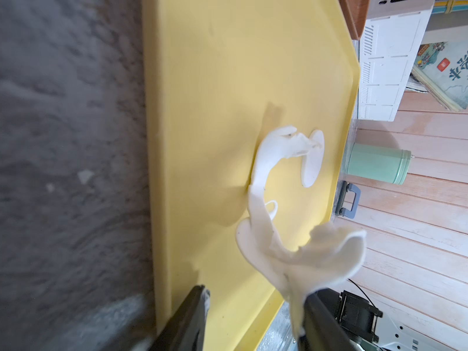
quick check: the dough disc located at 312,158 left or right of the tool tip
Right
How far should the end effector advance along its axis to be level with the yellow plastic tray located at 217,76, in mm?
29 mm
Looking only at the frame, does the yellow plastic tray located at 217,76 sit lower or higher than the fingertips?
Higher
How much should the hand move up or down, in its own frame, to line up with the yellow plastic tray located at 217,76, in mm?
Up 87 mm
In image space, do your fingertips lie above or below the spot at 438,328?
Above
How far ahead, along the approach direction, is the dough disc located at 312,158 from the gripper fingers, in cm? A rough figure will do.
14 cm
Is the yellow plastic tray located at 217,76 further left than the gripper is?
Yes
